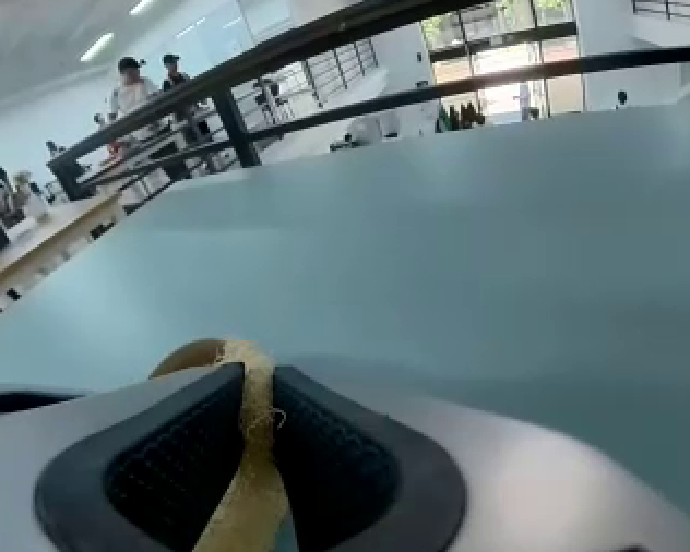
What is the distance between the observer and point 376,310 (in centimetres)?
28.0

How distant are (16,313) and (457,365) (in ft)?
2.252

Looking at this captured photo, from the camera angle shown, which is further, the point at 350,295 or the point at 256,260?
the point at 256,260

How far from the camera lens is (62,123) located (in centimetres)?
372.1

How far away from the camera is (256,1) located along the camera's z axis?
4025mm

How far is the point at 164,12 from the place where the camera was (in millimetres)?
3894

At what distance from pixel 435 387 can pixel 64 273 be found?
0.674m

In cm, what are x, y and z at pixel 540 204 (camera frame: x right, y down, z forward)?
(20.0, -6.4, 32.3)

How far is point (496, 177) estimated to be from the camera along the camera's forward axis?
15.14 inches

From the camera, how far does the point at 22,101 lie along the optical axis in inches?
119.36

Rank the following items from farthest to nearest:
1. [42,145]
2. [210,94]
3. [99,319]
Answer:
[42,145], [210,94], [99,319]

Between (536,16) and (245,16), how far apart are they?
4.932 meters

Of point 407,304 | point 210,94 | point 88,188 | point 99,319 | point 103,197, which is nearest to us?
point 407,304

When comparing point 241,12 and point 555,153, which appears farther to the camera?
point 241,12

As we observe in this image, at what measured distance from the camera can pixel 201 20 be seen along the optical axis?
4.192 meters

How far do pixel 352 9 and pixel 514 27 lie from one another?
6.183 meters

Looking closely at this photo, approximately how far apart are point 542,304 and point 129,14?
6.679 metres

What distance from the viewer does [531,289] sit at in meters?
0.252

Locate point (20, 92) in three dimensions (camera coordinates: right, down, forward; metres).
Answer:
(-4.895, -2.668, 2.943)

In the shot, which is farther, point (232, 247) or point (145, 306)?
point (232, 247)

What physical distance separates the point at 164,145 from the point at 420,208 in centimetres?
281.9

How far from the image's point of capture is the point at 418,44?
5.551 meters

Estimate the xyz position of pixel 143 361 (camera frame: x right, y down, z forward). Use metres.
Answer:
(-0.193, 0.093, 0.289)
